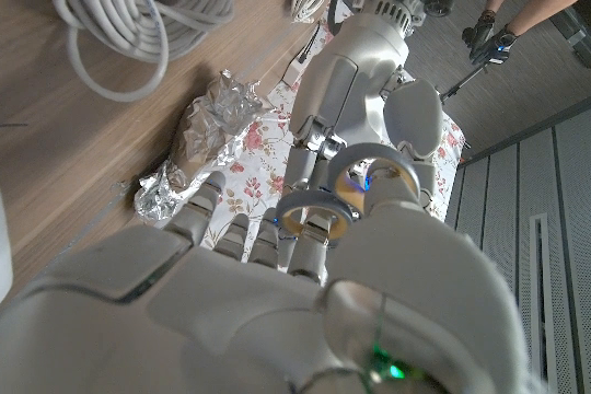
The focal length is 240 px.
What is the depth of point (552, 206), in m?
1.41
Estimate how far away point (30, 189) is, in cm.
19.3
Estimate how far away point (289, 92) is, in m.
0.87
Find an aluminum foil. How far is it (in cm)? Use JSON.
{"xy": [220, 115], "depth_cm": 33.3}
